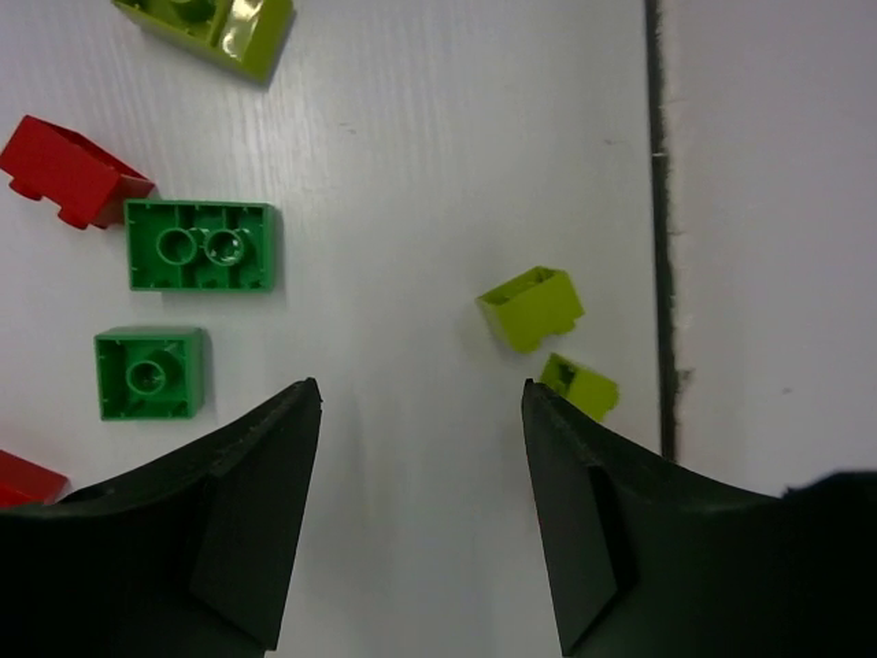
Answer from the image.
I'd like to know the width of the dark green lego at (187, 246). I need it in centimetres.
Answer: Just about 3.1 centimetres.
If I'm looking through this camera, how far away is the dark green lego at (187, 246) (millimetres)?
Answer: Estimated at 192 millimetres.
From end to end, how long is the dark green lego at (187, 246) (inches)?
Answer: It comes to about 2.0 inches.
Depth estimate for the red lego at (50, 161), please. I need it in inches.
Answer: It's 6.6 inches away.
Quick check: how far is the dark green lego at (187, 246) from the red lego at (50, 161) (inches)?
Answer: I'd say 1.8 inches.
